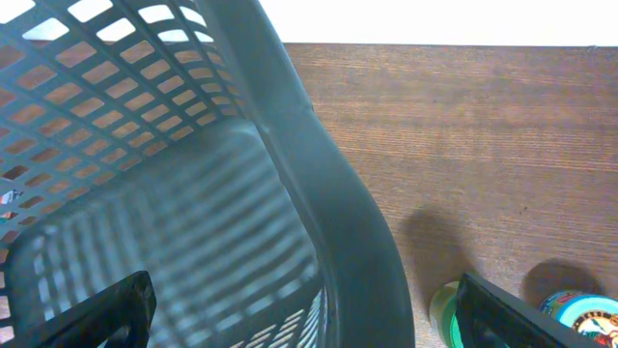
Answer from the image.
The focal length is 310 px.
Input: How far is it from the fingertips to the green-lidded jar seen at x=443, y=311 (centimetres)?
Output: About 22.5 cm.
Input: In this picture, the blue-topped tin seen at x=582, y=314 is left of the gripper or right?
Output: Right.
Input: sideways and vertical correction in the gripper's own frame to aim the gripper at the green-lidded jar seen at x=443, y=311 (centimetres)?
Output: Right 11.7 cm, then down 14.8 cm.
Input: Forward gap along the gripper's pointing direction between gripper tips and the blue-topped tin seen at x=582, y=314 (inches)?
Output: About 5.0 in.
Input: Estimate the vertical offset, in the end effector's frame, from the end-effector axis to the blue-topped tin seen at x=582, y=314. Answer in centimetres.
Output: Down 15.4 cm.
